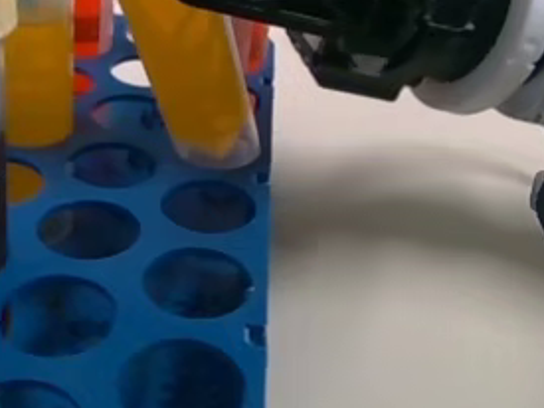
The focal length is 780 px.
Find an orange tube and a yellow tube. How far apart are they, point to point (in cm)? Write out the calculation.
Orange tube: at (34, 42), depth ≈ 24.3 cm
Yellow tube: at (165, 30), depth ≈ 23.0 cm
Offset across the image ≈ 4.1 cm
Depth offset = 24.3 - 23.0 = 1.3 cm
Straight-line distance = sqrt(offset across the image^2 + depth offset^2) = sqrt(4.1^2 + 1.3^2) = 4.3 cm
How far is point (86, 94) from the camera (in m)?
0.291
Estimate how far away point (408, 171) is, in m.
0.341
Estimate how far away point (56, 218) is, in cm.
22.8
